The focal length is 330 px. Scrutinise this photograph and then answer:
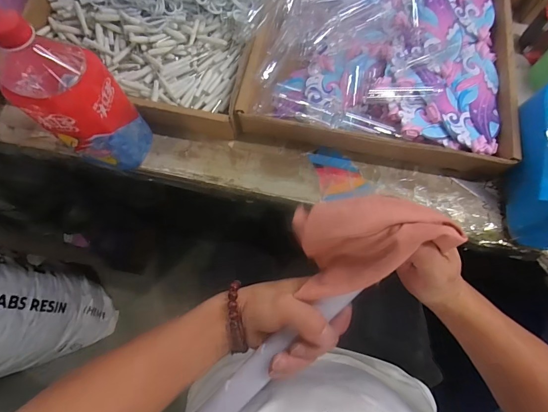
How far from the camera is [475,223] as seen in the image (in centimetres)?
43.9

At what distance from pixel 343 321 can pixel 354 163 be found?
24.2 centimetres

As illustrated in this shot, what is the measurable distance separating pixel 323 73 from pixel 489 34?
26.9 cm

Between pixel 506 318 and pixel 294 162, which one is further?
pixel 294 162

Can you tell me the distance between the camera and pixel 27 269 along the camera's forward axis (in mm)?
850

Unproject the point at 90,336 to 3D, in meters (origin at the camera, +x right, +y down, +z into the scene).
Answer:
(-0.538, 0.384, 1.069)

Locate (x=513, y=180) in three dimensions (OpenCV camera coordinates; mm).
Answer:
(324, -34, 424)

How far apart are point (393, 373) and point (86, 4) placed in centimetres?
70.0

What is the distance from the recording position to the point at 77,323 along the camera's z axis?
3.305 ft

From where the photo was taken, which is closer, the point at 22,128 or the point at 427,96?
the point at 427,96

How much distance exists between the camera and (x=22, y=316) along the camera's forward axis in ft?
2.661

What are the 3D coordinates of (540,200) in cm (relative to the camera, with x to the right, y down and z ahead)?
(31.9, -0.7, 37.3)

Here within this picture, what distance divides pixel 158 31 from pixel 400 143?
15.75 inches

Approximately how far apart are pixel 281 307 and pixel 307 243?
0.061 m

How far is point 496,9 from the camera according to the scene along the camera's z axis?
0.495 metres

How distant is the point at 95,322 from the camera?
1.066 meters

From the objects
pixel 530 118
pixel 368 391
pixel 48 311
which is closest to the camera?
pixel 368 391

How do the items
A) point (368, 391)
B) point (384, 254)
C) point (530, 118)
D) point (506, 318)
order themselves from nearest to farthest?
point (384, 254)
point (506, 318)
point (368, 391)
point (530, 118)

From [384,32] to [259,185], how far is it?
0.295m

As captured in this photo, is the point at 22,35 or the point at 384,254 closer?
the point at 384,254

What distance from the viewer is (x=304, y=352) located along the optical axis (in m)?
0.296

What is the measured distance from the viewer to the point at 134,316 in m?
1.140

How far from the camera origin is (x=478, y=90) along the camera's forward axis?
455mm
